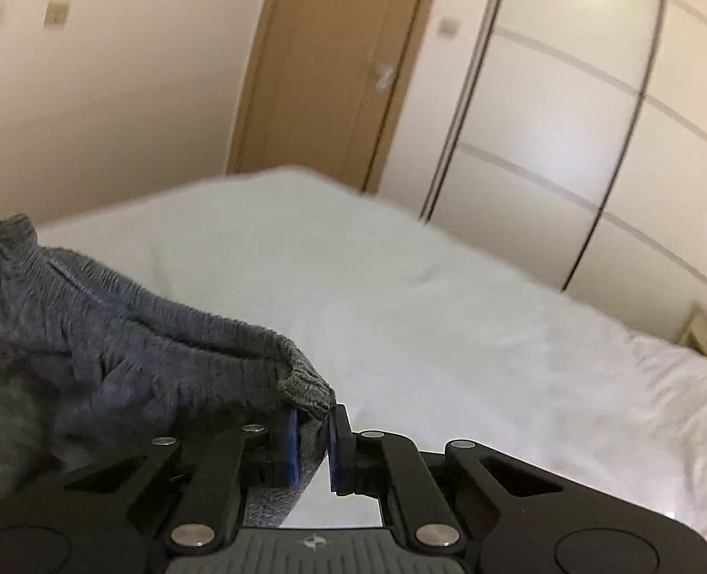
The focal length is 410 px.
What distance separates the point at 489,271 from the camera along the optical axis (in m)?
0.822

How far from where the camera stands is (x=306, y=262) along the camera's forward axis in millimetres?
570

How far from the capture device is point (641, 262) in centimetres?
166.8

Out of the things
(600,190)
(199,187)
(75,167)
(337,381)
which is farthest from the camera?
(600,190)

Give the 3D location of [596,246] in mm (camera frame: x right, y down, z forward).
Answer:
(1205, -221, 1764)

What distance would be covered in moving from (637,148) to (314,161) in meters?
1.657

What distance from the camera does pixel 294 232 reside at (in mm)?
660

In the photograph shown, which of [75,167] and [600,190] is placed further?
[600,190]

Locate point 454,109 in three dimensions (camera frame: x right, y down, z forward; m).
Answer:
(0.494, -0.861, 1.808)

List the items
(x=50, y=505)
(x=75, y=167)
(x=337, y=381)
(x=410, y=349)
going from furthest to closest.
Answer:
(x=75, y=167) > (x=410, y=349) > (x=337, y=381) > (x=50, y=505)

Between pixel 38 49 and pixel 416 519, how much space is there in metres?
1.577

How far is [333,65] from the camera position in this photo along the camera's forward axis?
190.1cm

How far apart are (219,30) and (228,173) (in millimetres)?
873

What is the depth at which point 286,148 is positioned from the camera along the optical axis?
2.138 meters

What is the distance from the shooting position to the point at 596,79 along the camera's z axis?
1.516 meters

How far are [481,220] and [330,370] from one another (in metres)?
1.761

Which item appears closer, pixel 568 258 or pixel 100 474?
pixel 100 474

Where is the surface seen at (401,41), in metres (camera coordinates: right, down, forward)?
(0.254, -1.207, 1.741)

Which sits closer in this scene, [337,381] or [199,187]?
[337,381]

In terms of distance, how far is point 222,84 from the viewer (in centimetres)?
187.4

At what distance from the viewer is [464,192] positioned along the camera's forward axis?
197.1 centimetres

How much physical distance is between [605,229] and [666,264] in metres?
0.382

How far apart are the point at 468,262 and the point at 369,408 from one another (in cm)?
51.1
